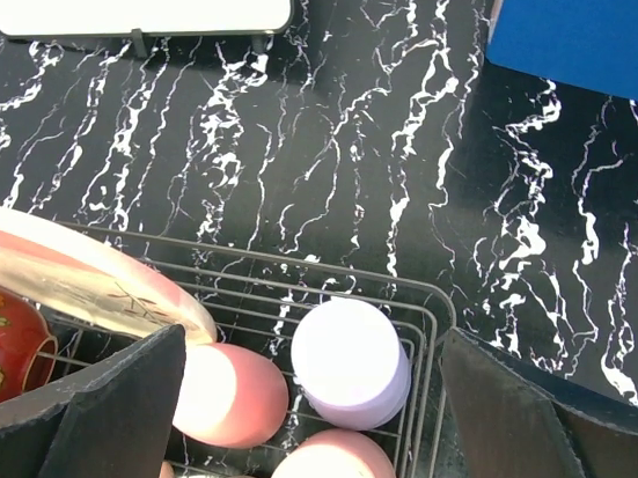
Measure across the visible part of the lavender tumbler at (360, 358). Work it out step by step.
Physical size ≈ 6.0 cm
Edges: (305, 395), (397, 334)
Size in pixels = √((397 − 305)² + (395 − 334)²) = 110 px
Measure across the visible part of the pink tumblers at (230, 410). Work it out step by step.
Physical size ≈ 6.6 cm
Edges: (223, 446), (244, 348)
Size in pixels = √((244 − 223)² + (446 − 348)²) = 100 px
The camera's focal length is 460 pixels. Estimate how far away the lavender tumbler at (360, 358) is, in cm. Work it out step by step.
Depth = focal length × physical size ÷ size in pixels = 460 × 6.0 ÷ 110 = 25.1 cm
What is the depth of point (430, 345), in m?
0.399
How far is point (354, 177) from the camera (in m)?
0.463
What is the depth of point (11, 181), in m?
0.513
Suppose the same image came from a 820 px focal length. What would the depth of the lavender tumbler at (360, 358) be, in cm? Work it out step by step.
Depth = focal length × physical size ÷ size in pixels = 820 × 6.0 ÷ 110 = 44.7 cm
